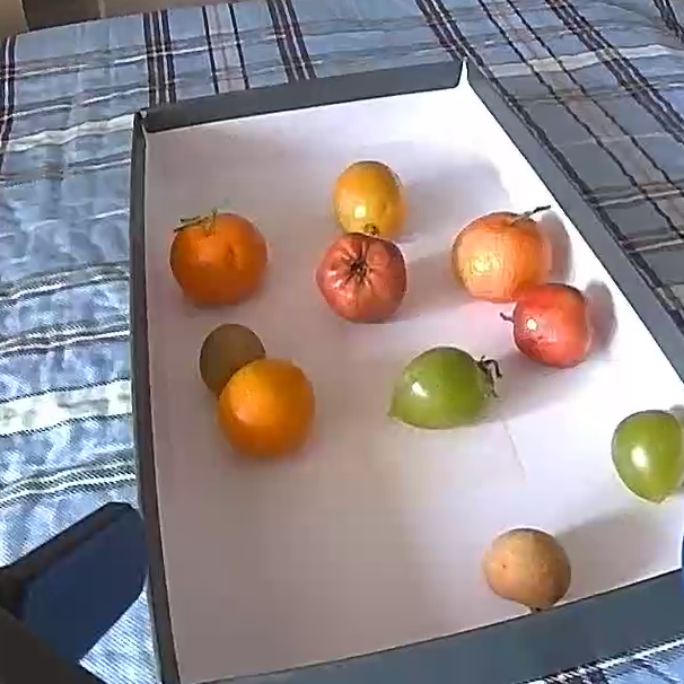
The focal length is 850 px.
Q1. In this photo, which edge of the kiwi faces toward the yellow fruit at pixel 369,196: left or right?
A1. right

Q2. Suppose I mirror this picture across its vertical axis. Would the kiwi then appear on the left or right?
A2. right

